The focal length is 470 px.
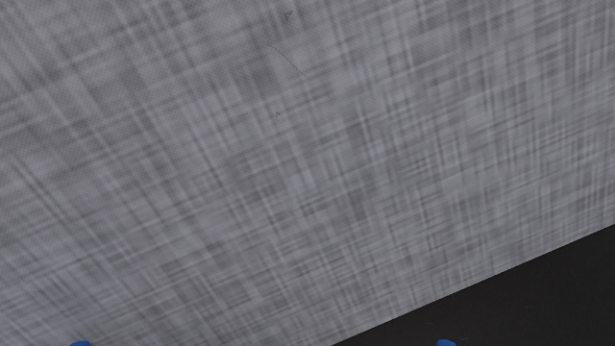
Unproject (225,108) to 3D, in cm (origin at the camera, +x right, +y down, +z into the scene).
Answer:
(-1.5, -1.2, 8.4)

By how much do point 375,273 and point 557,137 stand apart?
0.174 feet

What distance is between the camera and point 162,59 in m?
0.077

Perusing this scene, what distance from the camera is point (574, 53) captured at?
3.79 inches

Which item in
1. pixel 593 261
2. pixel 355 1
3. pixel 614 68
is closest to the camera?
pixel 355 1

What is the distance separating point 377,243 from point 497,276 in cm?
45.8

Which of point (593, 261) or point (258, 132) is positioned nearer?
point (258, 132)

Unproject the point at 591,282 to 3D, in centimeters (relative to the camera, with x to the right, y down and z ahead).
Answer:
(28.8, 11.1, 47.6)

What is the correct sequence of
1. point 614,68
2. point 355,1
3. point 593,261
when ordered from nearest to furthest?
point 355,1 → point 614,68 → point 593,261

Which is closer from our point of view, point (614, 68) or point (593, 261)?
point (614, 68)

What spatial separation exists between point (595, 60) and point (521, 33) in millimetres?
21

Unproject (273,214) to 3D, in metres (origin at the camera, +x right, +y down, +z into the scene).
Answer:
(-0.007, 0.009, 0.100)

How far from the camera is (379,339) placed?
1.644 ft

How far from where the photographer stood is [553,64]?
9.6cm

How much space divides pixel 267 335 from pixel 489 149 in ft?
0.231

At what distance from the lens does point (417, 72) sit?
0.090m

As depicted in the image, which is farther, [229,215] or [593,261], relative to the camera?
[593,261]

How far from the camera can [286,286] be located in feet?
0.366

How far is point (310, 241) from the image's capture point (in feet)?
0.348

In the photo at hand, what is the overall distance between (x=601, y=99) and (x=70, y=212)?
0.372 feet

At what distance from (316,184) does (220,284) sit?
0.106ft

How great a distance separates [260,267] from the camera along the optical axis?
0.106 metres

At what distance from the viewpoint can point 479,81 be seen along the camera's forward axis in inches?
3.71
